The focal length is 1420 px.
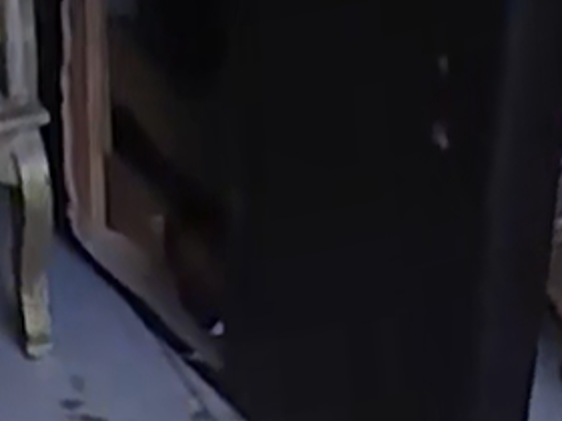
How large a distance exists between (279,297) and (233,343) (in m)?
0.091

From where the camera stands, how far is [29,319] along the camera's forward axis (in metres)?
1.723

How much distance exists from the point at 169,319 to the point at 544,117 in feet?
1.996

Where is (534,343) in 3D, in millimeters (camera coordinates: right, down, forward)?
(272, 143, 1521)

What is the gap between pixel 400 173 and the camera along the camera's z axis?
150.2 centimetres

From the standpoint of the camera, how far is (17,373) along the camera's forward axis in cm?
172.9

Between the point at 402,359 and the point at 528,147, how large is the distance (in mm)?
407

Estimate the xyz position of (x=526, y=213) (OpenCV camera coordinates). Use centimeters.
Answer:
(24.7, 0.3, 142.1)

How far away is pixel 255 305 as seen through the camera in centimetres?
164.9

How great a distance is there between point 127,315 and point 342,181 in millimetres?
354

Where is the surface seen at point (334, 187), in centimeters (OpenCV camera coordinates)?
(5.8, -2.5, 153.7)

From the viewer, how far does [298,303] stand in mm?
1638

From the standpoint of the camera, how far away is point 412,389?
1.677 meters

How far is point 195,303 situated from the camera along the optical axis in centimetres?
168.3

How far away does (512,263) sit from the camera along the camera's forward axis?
1496 millimetres

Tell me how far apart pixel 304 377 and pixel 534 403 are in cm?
31.0

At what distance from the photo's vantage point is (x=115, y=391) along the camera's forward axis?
170.8 centimetres
